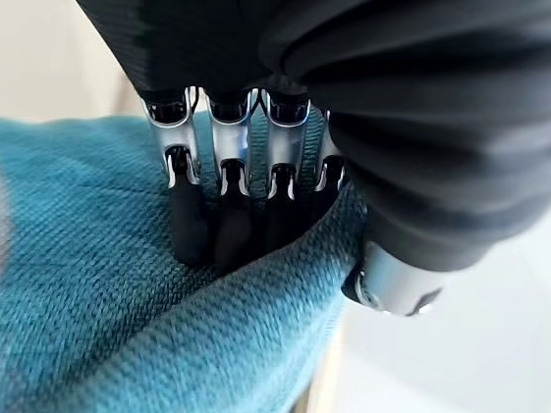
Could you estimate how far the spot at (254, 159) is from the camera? 0.135m
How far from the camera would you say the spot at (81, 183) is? 0.127m
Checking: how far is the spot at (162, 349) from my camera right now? 0.072m
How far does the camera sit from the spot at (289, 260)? 0.084m
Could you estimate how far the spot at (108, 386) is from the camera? 0.068m
